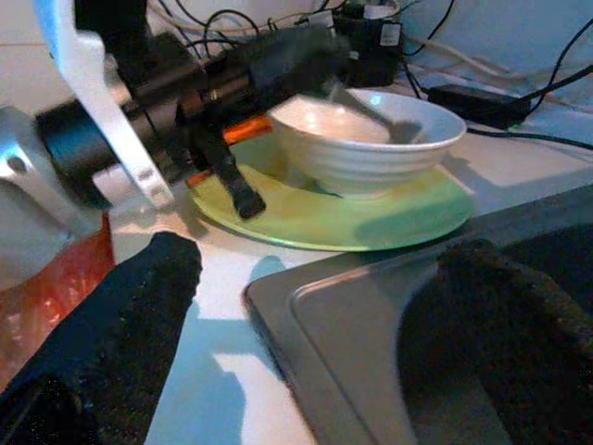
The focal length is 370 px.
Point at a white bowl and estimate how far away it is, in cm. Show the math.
Pixel: (350, 166)
Opposite edges: (280, 144), (450, 144)
Size in the image = 450 - 280 = 170 px
Physical size ≈ 12.1 cm
Distance from the camera = focal length · physical size / size in the image = 370 · 12.1 / 170 = 26.3 cm
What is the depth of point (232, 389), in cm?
17.8
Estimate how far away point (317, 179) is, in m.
0.296
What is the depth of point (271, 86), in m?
0.173
